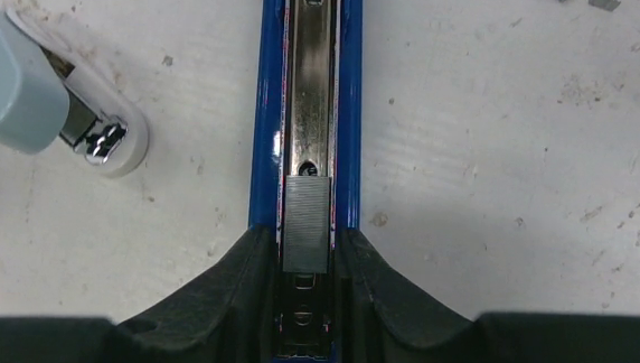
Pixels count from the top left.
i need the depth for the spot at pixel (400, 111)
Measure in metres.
Roughly 0.161 m.

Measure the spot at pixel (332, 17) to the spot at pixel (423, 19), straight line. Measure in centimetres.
I'd say 3.7 cm.

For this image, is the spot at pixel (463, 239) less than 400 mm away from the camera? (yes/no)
Yes.

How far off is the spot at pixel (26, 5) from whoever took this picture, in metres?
The spot at pixel (26, 5) sits about 0.186 m away.

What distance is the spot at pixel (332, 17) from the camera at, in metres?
Around 0.142 m.

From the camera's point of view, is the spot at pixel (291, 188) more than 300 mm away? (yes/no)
No.

